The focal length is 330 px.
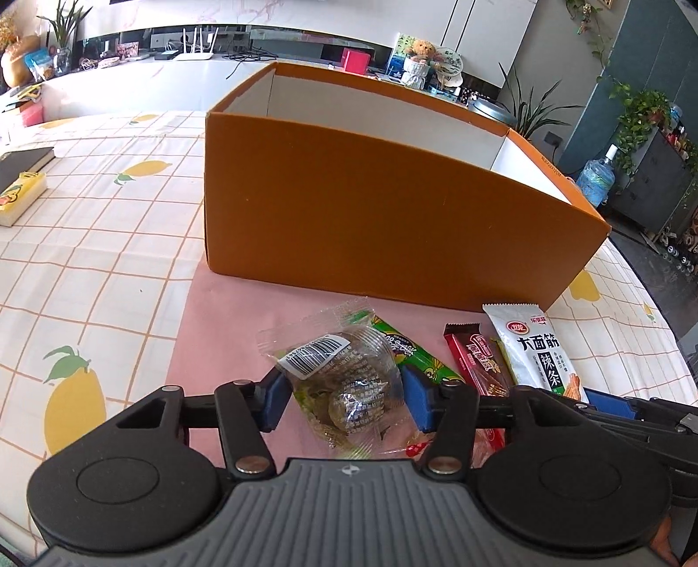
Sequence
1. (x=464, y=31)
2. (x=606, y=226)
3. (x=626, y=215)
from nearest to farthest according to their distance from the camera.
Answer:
(x=606, y=226) < (x=464, y=31) < (x=626, y=215)

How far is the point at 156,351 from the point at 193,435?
0.057 metres

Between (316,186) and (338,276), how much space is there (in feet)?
0.225

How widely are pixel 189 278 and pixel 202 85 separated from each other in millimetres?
1517

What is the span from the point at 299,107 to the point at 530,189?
0.254 metres

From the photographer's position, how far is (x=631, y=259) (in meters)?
1.640

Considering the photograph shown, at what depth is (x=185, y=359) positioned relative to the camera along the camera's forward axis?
0.546 feet

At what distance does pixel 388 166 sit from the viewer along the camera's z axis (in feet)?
0.527

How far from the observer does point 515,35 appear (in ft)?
4.307

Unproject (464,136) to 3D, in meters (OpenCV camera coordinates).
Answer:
(0.135, -0.173, 0.339)

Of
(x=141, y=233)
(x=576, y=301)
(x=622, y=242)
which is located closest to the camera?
(x=141, y=233)

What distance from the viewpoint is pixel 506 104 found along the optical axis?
5.497 feet

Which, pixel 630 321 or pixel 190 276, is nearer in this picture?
pixel 190 276

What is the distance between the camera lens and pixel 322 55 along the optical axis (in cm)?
145.2

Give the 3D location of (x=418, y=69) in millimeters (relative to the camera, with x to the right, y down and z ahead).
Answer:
(359, -1114, 1411)

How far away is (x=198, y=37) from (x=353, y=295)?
1757mm

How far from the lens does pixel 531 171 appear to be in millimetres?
294

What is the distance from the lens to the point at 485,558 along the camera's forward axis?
0.120 ft

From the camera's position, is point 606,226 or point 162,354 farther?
point 606,226

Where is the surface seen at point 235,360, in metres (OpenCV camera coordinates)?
(-0.064, 0.043, 0.175)

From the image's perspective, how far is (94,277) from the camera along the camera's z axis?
0.183 m

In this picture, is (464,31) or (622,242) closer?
(464,31)

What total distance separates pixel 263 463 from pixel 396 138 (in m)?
0.356
